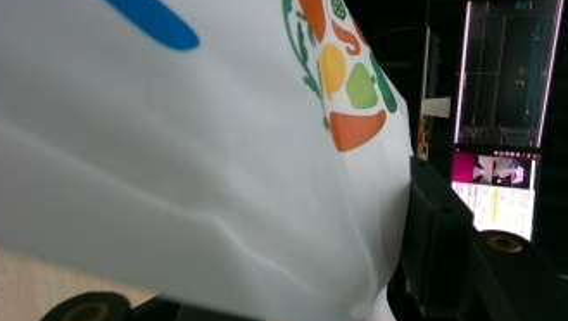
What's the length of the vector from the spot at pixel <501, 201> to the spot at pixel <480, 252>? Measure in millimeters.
2116 millimeters

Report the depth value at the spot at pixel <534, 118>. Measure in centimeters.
177.0 centimeters

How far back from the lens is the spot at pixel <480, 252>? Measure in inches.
2.7 inches

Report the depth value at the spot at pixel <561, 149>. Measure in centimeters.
191.6 centimeters

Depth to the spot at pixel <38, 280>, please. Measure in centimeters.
19.1 centimeters

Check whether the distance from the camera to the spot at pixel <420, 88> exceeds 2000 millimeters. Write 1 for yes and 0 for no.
0

